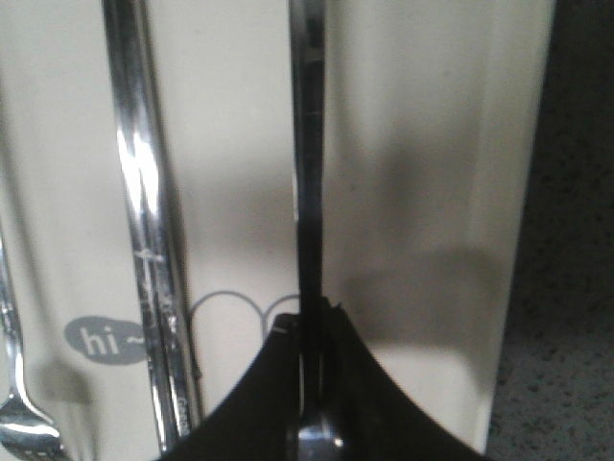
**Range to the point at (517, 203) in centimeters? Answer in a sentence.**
The camera is 11.5 cm from the point at (517, 203).

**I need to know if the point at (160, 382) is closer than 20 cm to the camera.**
Yes

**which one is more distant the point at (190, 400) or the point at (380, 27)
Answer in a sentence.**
The more distant is the point at (190, 400).

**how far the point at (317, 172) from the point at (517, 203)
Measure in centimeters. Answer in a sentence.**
They're about 4.9 cm apart.

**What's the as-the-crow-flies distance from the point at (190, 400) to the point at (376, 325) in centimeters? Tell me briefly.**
Roughly 6.6 cm.

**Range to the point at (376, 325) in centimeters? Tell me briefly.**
13.3 cm, roughly.

